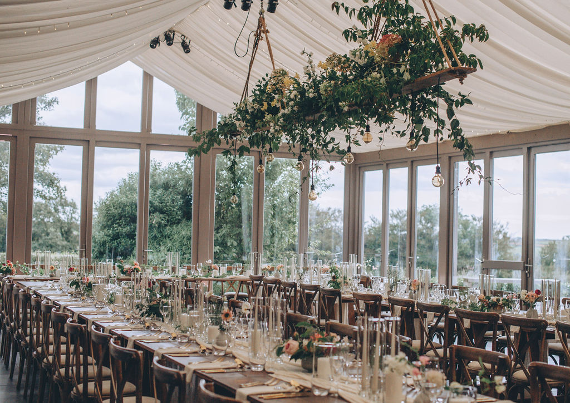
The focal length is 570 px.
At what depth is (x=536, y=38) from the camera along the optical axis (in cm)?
580

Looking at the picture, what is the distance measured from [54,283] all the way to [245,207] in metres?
4.83

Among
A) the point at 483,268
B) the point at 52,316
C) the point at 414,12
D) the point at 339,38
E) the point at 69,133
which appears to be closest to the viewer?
the point at 52,316

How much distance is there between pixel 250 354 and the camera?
3.60m

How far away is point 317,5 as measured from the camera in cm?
703

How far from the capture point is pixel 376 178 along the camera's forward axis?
41.5 feet

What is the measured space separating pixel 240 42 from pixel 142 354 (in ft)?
22.4

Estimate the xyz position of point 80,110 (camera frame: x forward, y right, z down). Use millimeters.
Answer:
(11727, -4215, -1875)

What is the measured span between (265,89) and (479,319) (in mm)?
2934

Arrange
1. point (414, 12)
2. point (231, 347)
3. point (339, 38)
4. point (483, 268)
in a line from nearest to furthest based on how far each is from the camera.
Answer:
point (231, 347), point (414, 12), point (339, 38), point (483, 268)

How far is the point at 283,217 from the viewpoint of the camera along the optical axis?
12.7 m

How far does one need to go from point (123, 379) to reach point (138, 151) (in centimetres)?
893

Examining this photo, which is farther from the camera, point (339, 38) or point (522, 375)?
point (339, 38)

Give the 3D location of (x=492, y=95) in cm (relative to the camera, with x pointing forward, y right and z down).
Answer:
(774, 282, -144)

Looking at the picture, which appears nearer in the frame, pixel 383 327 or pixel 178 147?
pixel 383 327

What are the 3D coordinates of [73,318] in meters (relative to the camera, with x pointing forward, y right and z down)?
(5.73, -2.13, 1.17)

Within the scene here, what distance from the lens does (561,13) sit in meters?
5.13

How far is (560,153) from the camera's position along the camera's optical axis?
8852mm

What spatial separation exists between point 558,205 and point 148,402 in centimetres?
721

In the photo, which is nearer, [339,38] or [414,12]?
[414,12]

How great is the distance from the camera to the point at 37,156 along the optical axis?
1148cm

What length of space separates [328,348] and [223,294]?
6143mm

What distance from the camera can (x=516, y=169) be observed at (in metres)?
9.52
